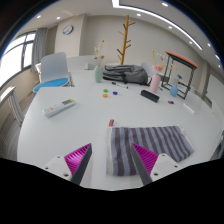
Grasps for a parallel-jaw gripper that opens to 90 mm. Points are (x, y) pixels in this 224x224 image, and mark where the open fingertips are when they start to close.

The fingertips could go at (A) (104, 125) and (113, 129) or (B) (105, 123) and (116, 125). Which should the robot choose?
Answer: B

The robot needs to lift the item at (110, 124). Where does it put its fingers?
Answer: [[106, 122], [115, 125]]

